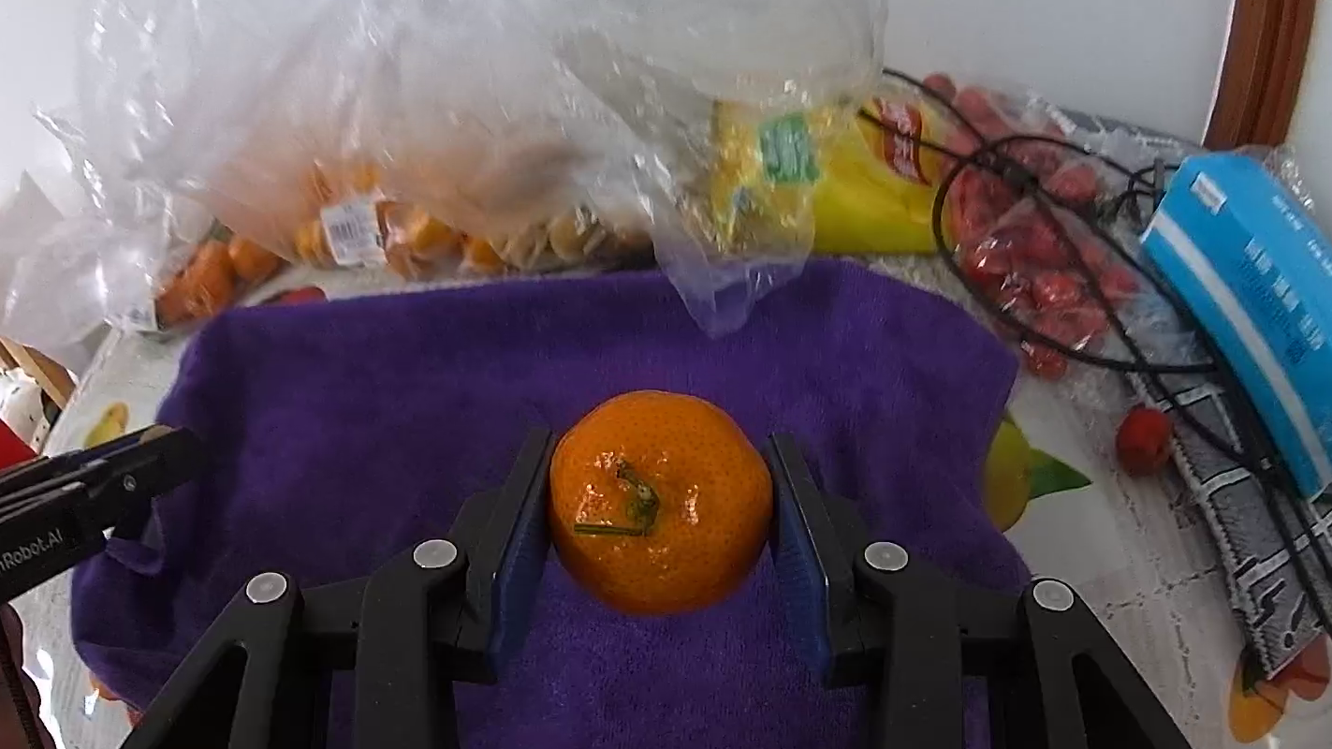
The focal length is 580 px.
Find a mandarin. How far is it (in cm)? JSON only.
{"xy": [662, 496], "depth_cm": 9.1}
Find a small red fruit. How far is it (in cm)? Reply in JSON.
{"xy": [1146, 429], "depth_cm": 15.6}
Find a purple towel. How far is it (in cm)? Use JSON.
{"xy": [631, 745], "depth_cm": 13.0}
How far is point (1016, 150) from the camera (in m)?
0.242
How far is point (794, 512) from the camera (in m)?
0.088
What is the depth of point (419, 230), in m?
0.283
